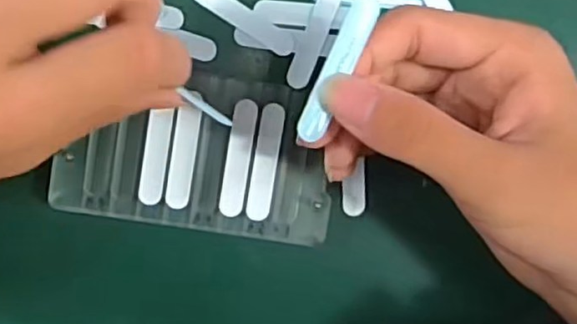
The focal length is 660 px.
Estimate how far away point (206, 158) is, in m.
0.28
